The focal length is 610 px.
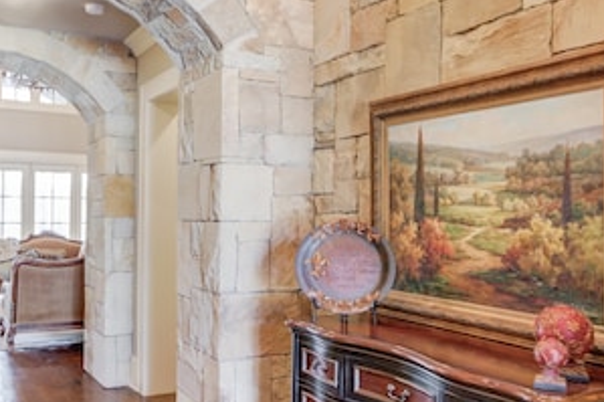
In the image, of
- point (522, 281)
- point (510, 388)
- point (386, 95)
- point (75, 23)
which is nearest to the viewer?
point (510, 388)

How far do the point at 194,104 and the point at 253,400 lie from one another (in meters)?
1.58

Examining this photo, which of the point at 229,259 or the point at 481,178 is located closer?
the point at 481,178

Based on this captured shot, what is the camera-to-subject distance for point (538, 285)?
6.92 feet

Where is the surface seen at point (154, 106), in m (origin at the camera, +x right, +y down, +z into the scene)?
(-1.22, -0.78, 4.90)

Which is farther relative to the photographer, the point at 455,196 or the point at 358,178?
the point at 358,178

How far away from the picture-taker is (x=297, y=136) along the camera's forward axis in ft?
10.5

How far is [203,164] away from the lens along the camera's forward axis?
315 centimetres

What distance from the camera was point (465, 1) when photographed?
2.42 m

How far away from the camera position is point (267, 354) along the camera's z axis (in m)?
3.10

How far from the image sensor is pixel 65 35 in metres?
4.88

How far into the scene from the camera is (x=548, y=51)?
212 cm

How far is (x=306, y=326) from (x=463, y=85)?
112 centimetres

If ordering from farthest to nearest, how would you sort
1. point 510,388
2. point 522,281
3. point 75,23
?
point 75,23, point 522,281, point 510,388

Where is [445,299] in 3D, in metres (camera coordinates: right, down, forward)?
(0.54, 0.38, 2.44)

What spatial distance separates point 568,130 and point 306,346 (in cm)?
126

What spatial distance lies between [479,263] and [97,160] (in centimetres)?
371

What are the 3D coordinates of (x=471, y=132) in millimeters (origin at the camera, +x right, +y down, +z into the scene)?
(620, -256, 2345)

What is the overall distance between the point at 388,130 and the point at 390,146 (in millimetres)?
73

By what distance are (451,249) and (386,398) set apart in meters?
0.63

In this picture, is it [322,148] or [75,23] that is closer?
[322,148]

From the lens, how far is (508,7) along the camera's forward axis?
2253 millimetres

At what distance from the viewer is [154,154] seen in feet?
15.8
